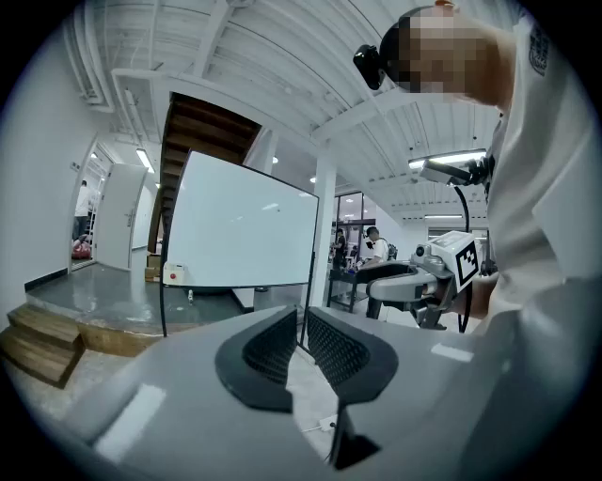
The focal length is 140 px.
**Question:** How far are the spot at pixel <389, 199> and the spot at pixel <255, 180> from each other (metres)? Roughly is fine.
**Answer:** 4.2 metres

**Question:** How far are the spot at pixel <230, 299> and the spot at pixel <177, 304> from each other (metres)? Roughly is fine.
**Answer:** 0.7 metres

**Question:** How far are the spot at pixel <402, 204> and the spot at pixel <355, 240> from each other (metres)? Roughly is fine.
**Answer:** 2.6 metres

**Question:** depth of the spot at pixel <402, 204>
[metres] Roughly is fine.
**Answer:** 3.9 metres

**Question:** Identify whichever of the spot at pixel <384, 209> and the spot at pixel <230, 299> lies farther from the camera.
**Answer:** the spot at pixel <384, 209>

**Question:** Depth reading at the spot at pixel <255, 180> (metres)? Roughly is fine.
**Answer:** 1.0 metres

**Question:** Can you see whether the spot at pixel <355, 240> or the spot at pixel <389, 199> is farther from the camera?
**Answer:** the spot at pixel <355, 240>

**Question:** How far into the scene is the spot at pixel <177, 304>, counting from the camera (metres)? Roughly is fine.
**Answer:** 1.3 metres

